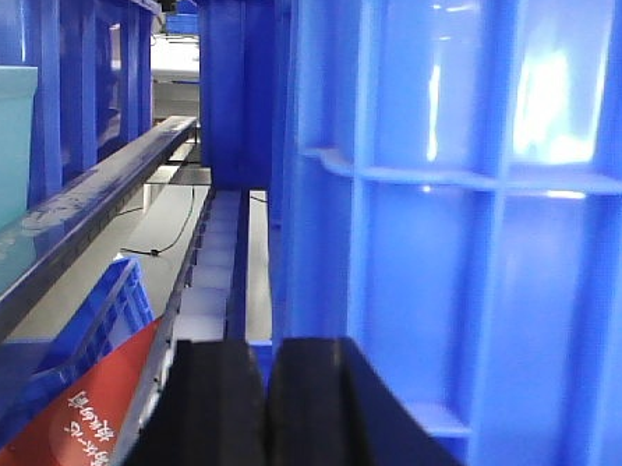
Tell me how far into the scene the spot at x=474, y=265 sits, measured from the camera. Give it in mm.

173

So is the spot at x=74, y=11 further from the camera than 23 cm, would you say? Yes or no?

Yes.

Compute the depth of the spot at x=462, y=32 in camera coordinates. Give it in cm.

15.7

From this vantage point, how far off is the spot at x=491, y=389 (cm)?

18.5

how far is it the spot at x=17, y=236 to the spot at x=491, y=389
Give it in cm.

25.2

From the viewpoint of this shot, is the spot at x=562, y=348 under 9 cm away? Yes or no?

No.

